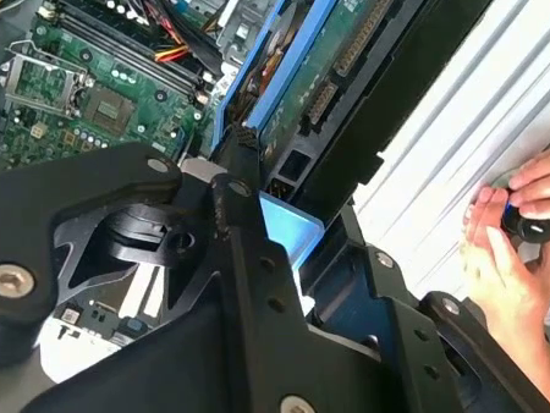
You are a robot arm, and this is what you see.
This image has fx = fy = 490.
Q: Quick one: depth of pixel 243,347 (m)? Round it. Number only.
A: 0.07
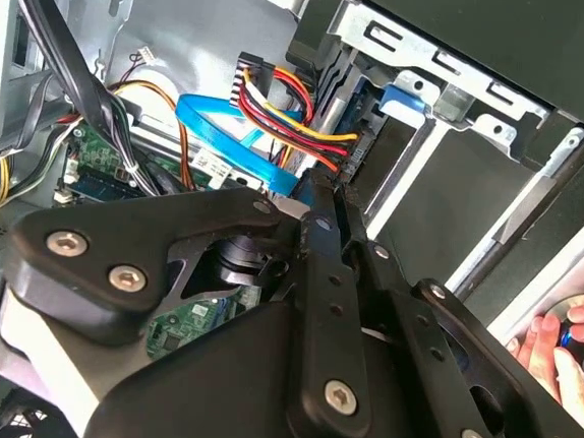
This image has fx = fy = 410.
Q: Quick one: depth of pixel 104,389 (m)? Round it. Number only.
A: 0.06
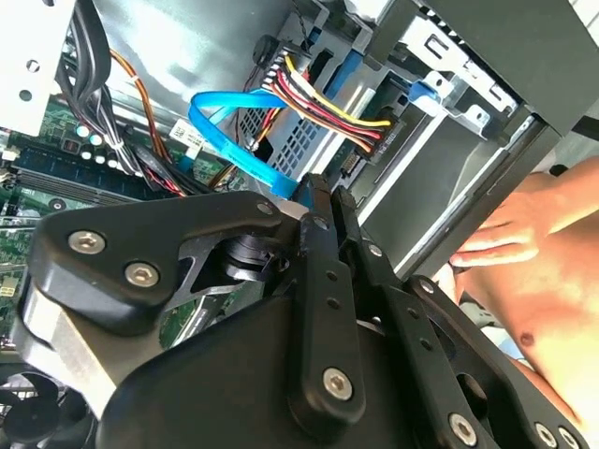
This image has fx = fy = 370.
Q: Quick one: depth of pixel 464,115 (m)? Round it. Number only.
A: 0.19
